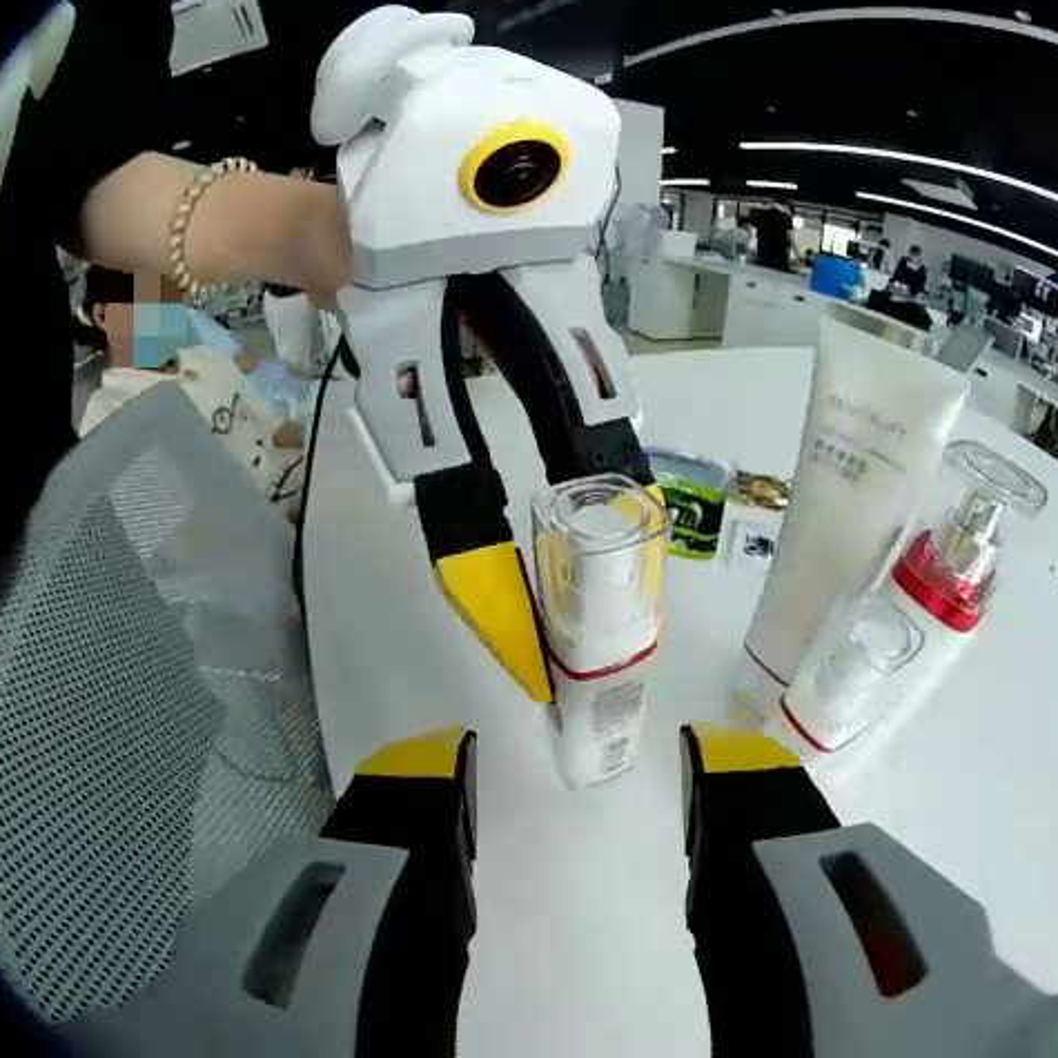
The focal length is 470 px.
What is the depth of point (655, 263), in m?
3.23
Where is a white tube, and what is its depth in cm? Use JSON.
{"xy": [885, 406], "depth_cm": 13.1}
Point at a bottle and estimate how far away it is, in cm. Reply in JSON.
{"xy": [598, 529], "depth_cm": 10.3}
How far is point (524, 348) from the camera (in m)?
0.14
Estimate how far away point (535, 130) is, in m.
0.08
